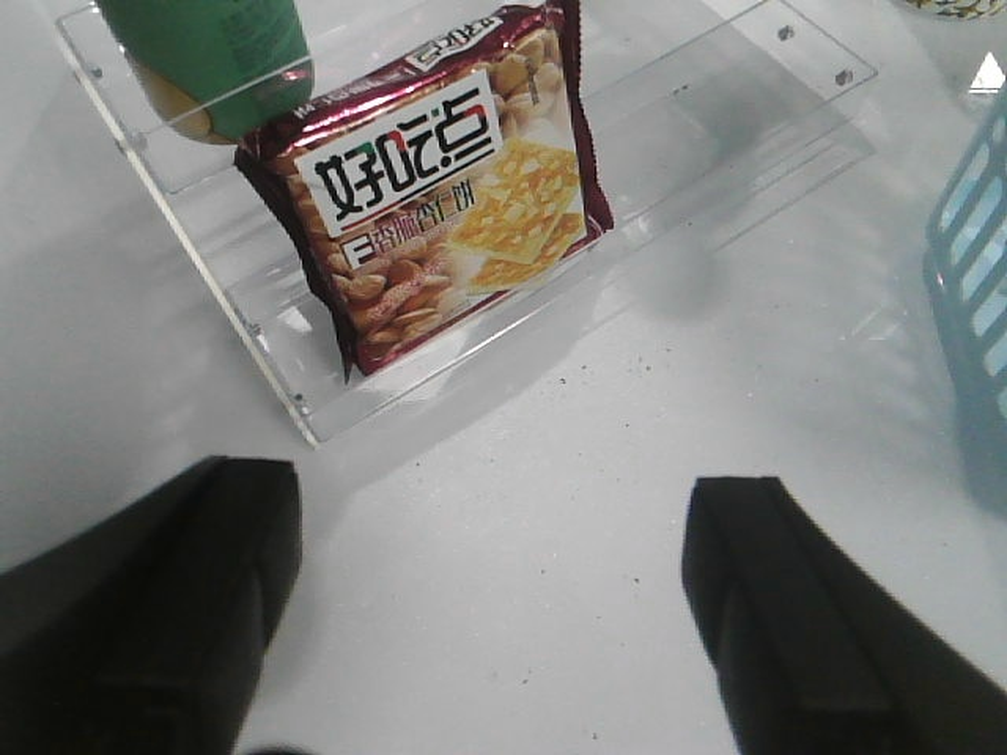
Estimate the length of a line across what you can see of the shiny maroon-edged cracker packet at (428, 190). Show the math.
Real size ≈ 13.3 cm
Edges: (301, 257), (581, 110)
Size in pixels = √((581 - 301)² + (257 - 110)²) = 316 px
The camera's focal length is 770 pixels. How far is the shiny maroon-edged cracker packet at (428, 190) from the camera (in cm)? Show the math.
Depth = focal length · real size / size in pixels = 770 · 13.3 / 316 = 32.4 cm
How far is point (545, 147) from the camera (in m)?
0.324
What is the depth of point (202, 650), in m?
0.076
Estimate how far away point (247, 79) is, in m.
0.277
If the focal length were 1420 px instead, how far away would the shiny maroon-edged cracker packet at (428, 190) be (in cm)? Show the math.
Depth = focal length · real size / size in pixels = 1420 · 13.3 / 316 = 59.8 cm
